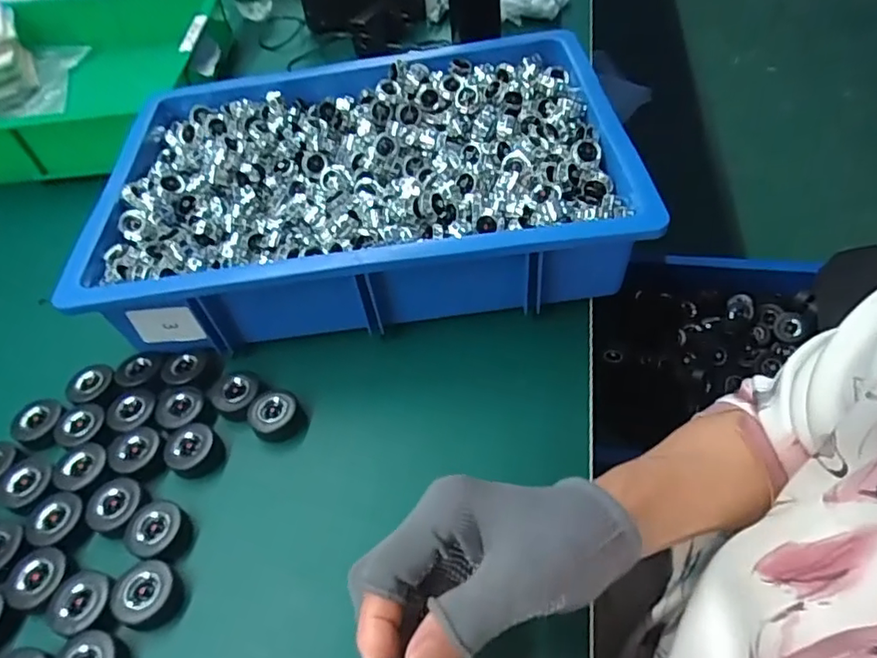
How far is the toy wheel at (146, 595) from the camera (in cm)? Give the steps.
Edges: (110, 595), (183, 595)
Actual span ≈ 4.6 cm
Span in pixels = 183 − 110 = 73 px
Focal length ≈ 590 px
Distance from the camera = focal length × actual span / span in pixels = 590 × 4.6 / 73 = 37.2 cm
